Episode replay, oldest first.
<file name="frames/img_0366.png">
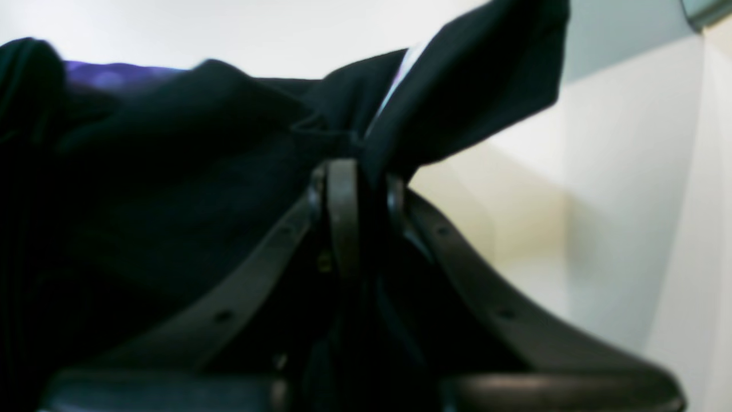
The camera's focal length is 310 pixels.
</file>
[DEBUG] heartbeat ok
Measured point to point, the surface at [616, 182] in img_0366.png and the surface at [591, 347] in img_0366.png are two hundred twenty-five millimetres apart.
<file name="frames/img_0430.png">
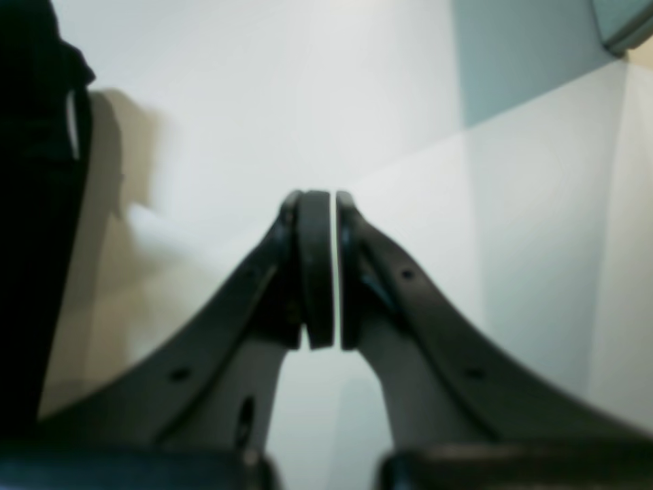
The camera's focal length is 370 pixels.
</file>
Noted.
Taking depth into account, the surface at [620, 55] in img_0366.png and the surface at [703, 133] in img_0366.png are ninety-two millimetres apart.
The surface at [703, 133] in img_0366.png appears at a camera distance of two hundred forty-two millimetres.
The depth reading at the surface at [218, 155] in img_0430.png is two hundred nineteen millimetres.
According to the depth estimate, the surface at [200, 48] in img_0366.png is one hundred seventy-nine millimetres from the camera.
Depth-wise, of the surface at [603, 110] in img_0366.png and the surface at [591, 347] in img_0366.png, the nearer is the surface at [591, 347] in img_0366.png.
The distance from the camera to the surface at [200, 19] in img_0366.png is one hundred eighty-one millimetres.
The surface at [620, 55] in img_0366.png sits two hundred thirty-four millimetres from the camera.
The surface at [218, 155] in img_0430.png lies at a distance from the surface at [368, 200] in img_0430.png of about ninety-three millimetres.
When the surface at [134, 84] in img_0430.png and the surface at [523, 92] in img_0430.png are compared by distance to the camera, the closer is the surface at [134, 84] in img_0430.png.
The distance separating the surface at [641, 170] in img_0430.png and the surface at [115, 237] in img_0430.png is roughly three hundred seventy-one millimetres.
